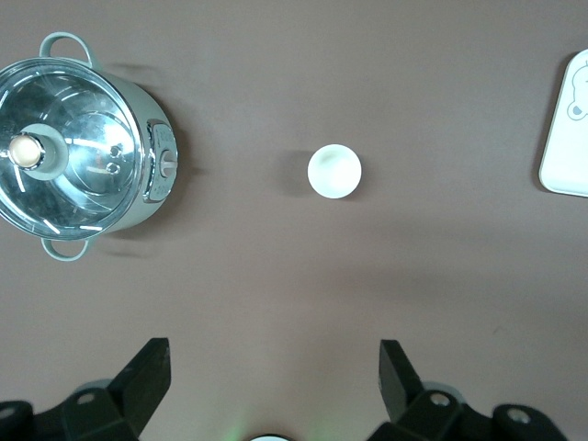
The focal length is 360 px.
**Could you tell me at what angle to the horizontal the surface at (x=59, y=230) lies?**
58 deg

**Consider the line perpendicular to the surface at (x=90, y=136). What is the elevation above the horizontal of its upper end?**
80 deg

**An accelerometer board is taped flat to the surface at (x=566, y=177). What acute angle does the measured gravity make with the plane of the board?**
88 deg

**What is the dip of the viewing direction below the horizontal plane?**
81 deg

